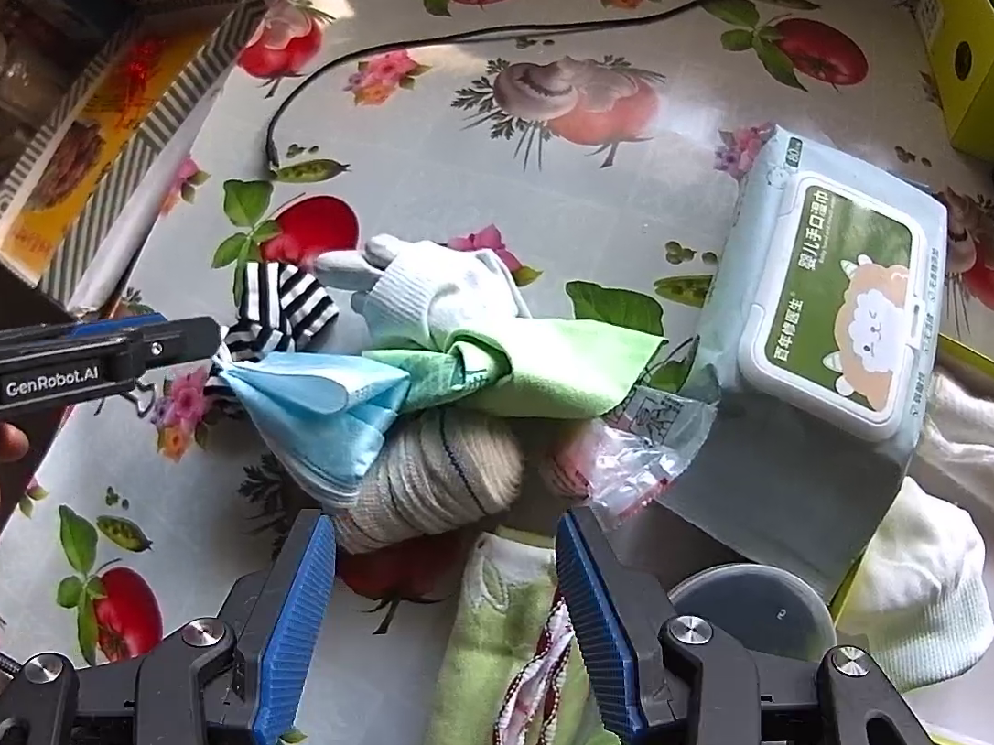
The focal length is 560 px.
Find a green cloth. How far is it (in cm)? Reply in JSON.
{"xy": [515, 363], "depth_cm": 18.1}
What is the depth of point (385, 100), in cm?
33.4
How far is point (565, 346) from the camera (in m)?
0.201
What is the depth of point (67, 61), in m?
0.497
